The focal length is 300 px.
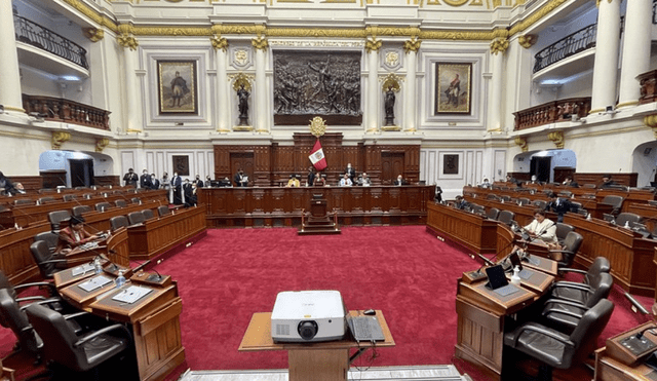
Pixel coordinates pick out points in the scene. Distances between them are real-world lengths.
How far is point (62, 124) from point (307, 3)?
10485 millimetres

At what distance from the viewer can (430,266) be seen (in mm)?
5453

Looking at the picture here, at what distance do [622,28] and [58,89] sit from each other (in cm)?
2237

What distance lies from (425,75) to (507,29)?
158 inches

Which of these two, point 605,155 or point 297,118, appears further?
point 297,118

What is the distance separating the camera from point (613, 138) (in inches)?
351

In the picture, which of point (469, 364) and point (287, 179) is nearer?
point (469, 364)

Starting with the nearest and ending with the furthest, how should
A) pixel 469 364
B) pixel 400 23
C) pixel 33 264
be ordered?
pixel 469 364
pixel 33 264
pixel 400 23

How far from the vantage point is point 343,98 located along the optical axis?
13500mm

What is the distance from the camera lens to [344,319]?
179 centimetres

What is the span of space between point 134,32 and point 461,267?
1558 centimetres

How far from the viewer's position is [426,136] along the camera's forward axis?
45.9ft

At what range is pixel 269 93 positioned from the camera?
13391 mm

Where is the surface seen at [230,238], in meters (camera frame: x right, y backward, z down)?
(-2.50, -7.71, 1.23)

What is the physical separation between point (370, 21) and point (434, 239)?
10189mm

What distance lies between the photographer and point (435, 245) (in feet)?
22.6

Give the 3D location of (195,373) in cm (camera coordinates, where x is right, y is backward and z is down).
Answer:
(-120, -272, 164)

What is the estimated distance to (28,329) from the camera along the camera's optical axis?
2.33 meters

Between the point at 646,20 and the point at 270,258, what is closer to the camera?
the point at 270,258

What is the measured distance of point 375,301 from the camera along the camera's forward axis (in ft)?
13.4

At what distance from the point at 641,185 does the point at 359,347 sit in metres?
11.1

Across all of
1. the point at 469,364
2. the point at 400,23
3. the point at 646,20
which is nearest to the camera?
the point at 469,364

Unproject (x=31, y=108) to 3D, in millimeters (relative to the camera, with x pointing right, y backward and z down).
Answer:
(-9832, -10016, -2717)
